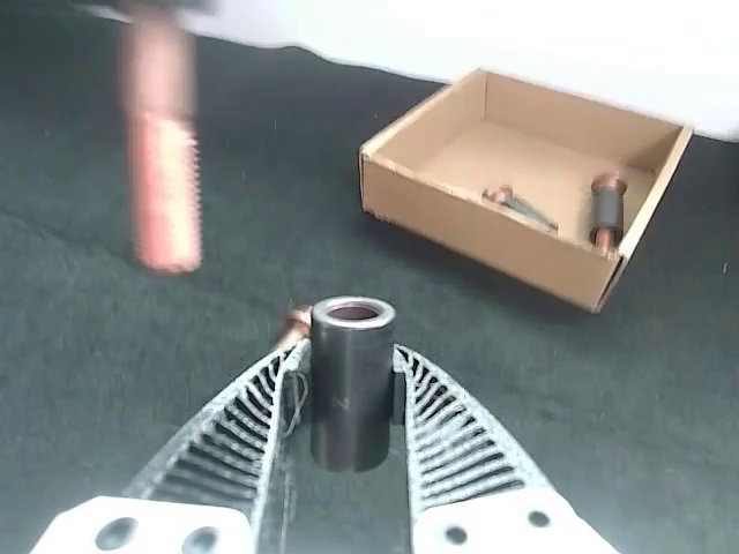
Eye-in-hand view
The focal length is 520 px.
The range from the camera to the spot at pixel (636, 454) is 9 inches.
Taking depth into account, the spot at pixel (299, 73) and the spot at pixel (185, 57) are 5 inches apart.
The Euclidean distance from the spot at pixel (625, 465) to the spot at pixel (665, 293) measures 4 inches.
